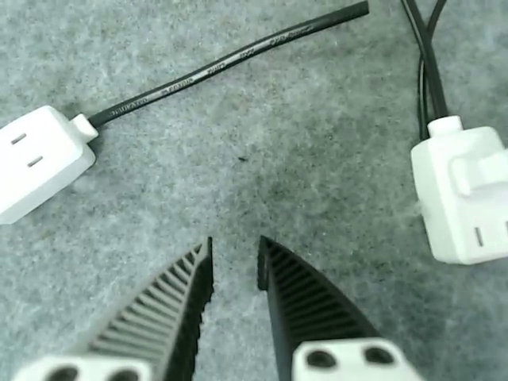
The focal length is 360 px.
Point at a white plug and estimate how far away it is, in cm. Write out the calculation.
Location: (459, 166)
Endpoints: (459, 117), (459, 263)
Size in the image = 263 − 117 = 146 px
True size ≈ 5.4 cm
Depth = focal length × true size ÷ size in the image = 360 × 5.4 ÷ 146 = 13.3 cm
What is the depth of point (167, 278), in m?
0.104
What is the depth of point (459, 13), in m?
0.156
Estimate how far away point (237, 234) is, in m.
0.156
